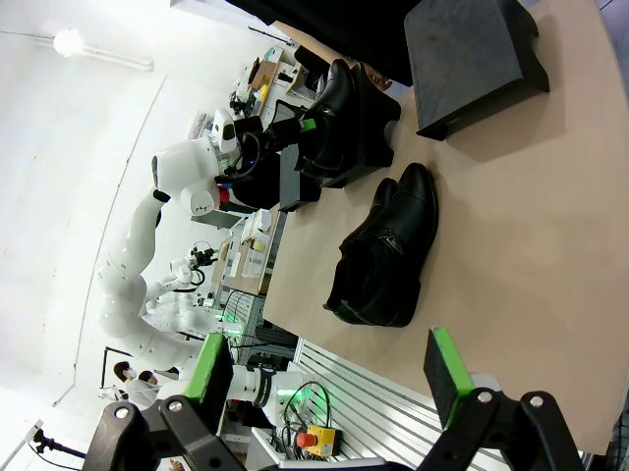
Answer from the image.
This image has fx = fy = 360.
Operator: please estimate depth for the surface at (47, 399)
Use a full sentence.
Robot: Measured from the camera, the surface at (47, 399) is 298 cm away.
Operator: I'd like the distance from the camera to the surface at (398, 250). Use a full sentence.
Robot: Along the camera's viewing axis, the surface at (398, 250) is 50 cm out.
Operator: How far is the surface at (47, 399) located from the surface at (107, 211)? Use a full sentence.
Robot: The estimated distance from the surface at (107, 211) to the surface at (47, 399) is 263 cm.
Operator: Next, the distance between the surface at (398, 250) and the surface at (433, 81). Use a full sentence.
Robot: The direct distance between the surface at (398, 250) and the surface at (433, 81) works out to 27 cm.
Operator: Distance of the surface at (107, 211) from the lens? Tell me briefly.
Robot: The camera depth at the surface at (107, 211) is 432 cm.
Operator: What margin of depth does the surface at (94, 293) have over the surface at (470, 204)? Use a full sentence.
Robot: With the surface at (470, 204) set to zero depth, the surface at (94, 293) sits at 361 cm.
